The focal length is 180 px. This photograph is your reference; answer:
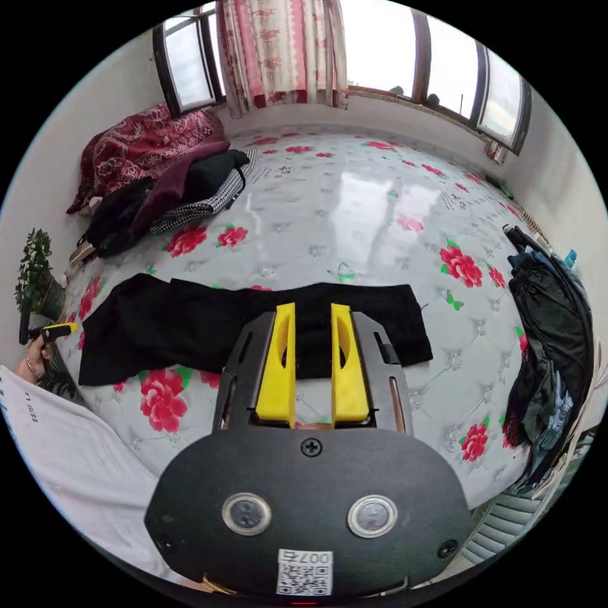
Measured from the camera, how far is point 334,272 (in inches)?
14.98

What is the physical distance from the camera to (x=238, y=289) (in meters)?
0.375

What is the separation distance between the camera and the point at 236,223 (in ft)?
1.596

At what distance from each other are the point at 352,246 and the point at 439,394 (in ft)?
1.250

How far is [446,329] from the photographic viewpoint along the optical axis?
309 millimetres

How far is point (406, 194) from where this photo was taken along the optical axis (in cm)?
54.2

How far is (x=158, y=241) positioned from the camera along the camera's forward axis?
496 mm

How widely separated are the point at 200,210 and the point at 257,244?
27.7cm

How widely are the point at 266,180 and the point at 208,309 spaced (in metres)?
0.598

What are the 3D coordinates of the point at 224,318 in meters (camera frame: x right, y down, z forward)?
(-0.162, 0.016, 0.339)

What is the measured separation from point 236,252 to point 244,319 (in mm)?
202

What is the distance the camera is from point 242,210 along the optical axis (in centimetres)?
51.8

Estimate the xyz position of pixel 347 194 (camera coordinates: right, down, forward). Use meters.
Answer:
(0.149, -0.404, 0.532)

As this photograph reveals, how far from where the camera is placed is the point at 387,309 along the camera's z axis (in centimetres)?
32.9

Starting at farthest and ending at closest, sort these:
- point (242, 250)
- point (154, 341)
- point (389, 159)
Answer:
1. point (389, 159)
2. point (242, 250)
3. point (154, 341)

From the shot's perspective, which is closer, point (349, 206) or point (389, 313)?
point (389, 313)

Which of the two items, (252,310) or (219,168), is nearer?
(252,310)

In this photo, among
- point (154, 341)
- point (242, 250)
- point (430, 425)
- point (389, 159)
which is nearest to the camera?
point (430, 425)

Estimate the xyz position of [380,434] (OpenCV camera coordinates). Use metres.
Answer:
(0.025, 0.040, 0.046)

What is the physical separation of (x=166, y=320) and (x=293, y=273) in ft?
1.049

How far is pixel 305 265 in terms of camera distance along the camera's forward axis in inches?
15.47

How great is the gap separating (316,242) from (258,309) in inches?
8.69

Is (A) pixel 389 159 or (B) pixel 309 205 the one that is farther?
(A) pixel 389 159
